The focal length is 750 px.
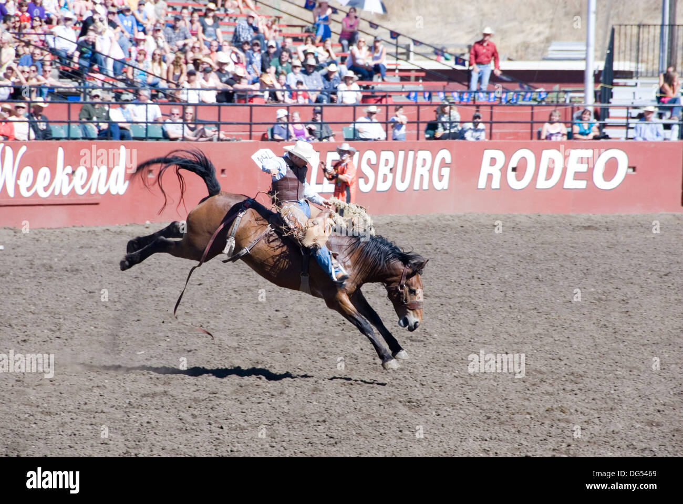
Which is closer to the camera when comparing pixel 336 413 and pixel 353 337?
pixel 336 413

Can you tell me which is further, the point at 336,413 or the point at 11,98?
the point at 11,98

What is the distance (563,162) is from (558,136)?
672 mm

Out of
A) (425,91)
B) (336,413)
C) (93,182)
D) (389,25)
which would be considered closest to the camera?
(336,413)

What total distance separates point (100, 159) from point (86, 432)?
337 inches

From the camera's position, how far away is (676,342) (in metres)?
8.31

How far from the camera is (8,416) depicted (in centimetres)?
624

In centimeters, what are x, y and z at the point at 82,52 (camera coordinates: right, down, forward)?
(-555, -428, 1605)

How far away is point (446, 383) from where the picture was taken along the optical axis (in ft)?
23.6

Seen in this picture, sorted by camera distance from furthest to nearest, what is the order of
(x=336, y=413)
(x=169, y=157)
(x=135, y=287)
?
(x=135, y=287), (x=169, y=157), (x=336, y=413)

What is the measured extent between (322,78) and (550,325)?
36.2 ft

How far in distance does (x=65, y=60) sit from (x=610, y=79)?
1422 centimetres

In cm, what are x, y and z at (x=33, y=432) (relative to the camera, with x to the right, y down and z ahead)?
(-245, 144, 596)

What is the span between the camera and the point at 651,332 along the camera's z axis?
28.3 ft

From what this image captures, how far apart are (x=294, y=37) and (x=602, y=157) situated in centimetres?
1070

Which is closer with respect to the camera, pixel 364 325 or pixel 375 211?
pixel 364 325

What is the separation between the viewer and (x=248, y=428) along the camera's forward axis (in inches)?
242

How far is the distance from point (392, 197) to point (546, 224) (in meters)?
3.10

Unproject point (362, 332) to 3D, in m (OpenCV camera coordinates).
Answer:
(0.20, 0.77, 7.12)

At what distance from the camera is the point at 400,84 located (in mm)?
19984

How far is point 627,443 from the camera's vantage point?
597cm

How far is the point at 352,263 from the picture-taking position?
7.31m

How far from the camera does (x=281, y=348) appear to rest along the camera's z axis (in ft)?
26.8
